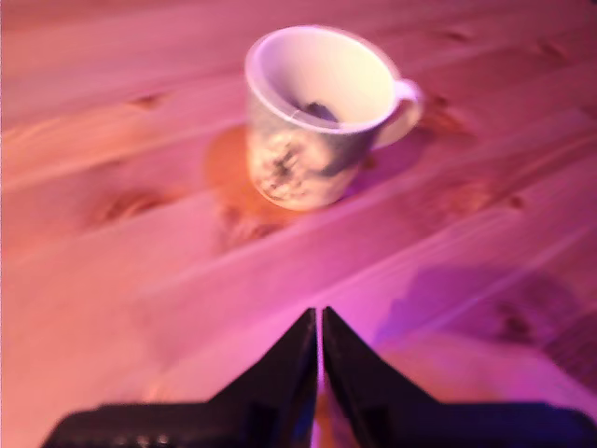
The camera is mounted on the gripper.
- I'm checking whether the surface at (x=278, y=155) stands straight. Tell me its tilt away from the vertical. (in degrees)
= 3
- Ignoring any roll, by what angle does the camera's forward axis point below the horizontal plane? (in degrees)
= 56
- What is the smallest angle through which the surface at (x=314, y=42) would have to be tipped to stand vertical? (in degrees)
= 15
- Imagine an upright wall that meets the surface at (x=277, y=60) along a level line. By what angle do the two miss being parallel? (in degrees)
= 12
